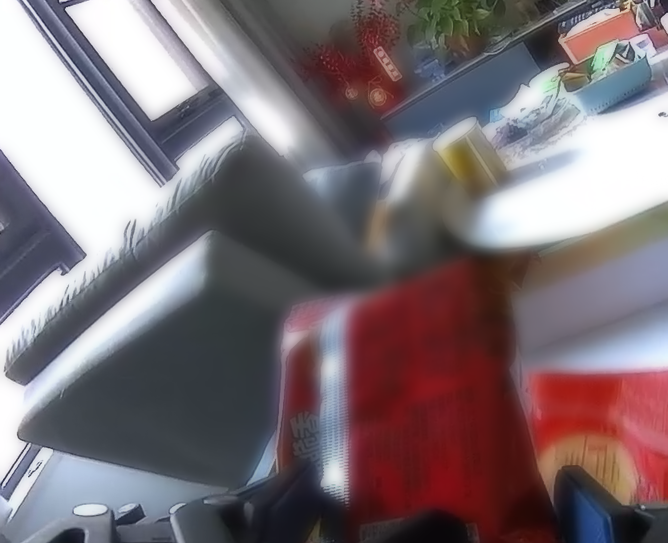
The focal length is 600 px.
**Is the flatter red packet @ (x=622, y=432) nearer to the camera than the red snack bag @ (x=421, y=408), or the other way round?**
The red snack bag.

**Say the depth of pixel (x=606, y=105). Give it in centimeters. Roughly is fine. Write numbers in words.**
Ninety centimetres.

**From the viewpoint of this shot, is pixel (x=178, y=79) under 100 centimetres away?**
Nope.

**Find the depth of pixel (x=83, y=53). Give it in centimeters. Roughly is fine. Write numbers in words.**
One hundred eighty-six centimetres.

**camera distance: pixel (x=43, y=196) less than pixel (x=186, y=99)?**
Yep.

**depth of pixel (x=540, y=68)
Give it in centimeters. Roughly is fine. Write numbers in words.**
Two hundred sixteen centimetres.

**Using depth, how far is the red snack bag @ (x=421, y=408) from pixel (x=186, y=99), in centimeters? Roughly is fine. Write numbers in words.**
Two hundred thirty-one centimetres.

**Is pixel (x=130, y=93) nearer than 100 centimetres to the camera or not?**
Nope.

